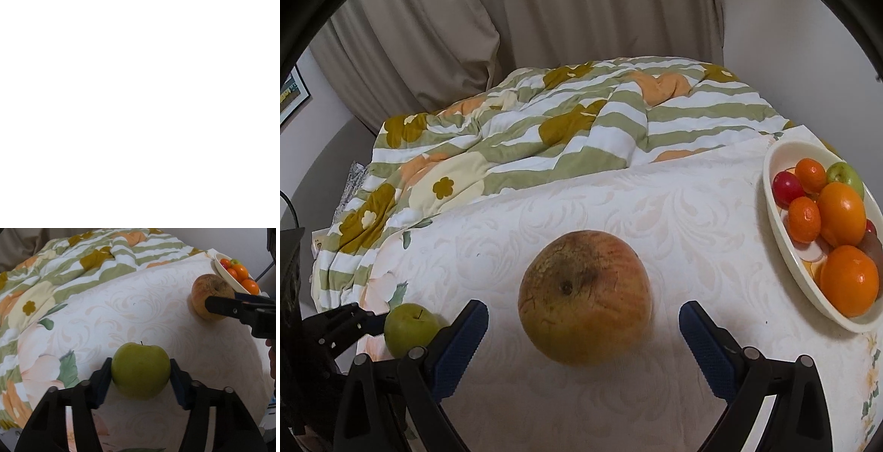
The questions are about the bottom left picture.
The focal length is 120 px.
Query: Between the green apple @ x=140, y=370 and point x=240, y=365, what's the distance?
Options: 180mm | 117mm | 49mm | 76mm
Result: 180mm
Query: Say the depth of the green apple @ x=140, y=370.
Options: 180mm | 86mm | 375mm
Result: 86mm
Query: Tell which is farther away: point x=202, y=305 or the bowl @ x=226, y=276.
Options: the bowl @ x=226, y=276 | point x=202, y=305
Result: the bowl @ x=226, y=276
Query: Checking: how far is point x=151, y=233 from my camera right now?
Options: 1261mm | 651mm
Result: 651mm
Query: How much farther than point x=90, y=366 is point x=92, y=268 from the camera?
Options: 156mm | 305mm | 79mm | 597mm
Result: 305mm
